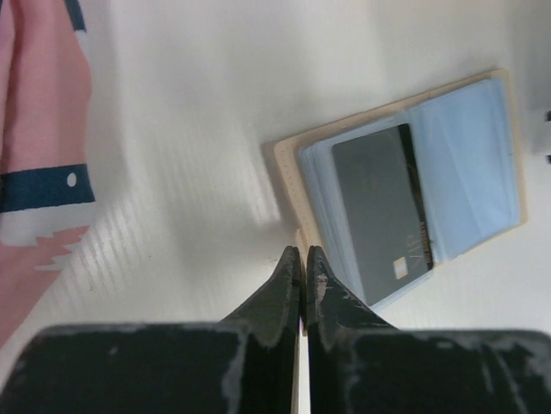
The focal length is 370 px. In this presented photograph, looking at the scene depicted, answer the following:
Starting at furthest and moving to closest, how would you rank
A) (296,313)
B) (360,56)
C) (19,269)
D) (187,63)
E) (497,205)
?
(497,205) > (360,56) > (187,63) > (19,269) > (296,313)

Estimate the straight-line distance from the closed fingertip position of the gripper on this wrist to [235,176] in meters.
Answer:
0.06

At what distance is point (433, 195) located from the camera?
21.3 cm

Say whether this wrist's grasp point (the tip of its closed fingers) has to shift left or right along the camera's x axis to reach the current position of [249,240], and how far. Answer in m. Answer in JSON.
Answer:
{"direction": "left", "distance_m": 0.025}

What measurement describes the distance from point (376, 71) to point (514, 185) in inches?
4.91

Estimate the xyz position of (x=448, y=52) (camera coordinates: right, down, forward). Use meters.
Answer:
(0.101, -0.091, 0.209)

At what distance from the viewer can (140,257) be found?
178 millimetres

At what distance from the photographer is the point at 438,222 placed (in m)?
0.22

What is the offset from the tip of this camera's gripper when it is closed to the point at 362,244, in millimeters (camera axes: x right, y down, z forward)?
(36, 2, 53)

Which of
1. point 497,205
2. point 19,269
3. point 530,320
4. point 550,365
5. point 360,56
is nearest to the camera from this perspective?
point 550,365

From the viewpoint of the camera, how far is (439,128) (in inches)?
8.23

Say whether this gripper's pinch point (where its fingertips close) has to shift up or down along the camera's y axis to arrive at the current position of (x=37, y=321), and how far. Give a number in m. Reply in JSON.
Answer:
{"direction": "down", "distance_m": 0.030}

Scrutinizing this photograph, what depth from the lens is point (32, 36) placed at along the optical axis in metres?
0.11

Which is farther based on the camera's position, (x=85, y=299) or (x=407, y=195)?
(x=407, y=195)

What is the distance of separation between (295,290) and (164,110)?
0.11m

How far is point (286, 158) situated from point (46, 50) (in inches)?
4.24

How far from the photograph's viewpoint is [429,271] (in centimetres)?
22.1

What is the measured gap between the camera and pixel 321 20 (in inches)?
7.31

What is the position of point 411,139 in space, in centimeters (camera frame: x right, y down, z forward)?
(7.7, -3.8, 20.4)

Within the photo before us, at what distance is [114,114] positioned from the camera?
16.7 cm

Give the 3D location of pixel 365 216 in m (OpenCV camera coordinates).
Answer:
(0.050, 0.005, 0.201)

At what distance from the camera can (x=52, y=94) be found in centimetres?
11.3

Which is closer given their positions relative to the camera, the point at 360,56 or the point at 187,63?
the point at 187,63

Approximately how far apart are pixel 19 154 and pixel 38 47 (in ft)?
0.10

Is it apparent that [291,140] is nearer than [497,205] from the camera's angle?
Yes

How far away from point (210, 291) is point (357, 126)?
0.12 meters

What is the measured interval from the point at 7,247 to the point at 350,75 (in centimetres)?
16.3
